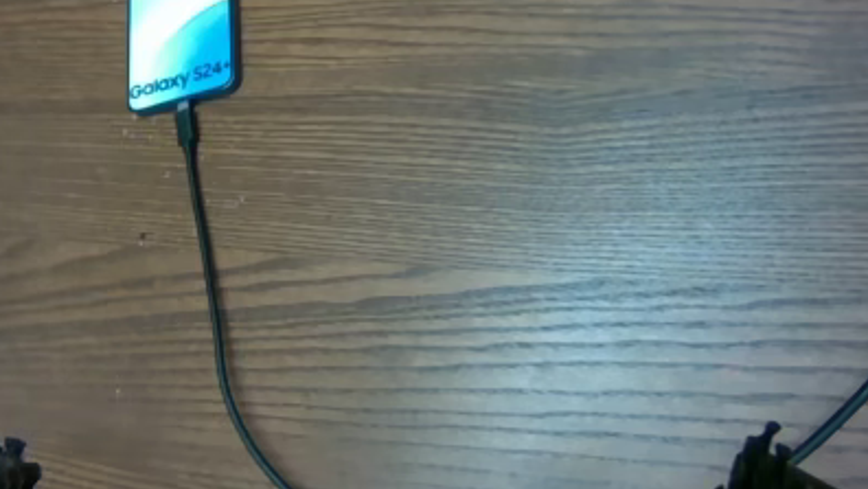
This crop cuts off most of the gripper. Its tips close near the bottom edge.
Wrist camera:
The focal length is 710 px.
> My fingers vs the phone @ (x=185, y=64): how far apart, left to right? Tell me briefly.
That's 4.7in left.
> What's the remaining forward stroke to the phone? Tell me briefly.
Around 13.6in to go.
